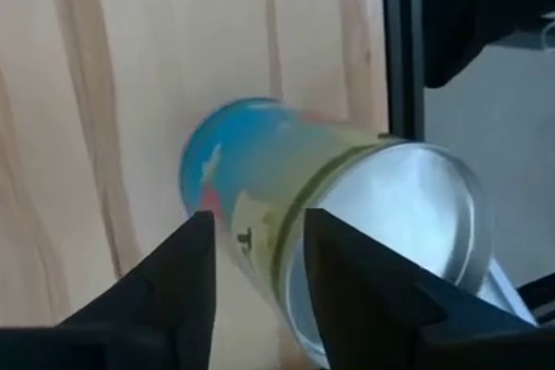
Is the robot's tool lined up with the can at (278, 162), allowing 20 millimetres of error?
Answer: yep
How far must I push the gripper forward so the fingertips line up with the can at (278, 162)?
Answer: 33 millimetres ahead.
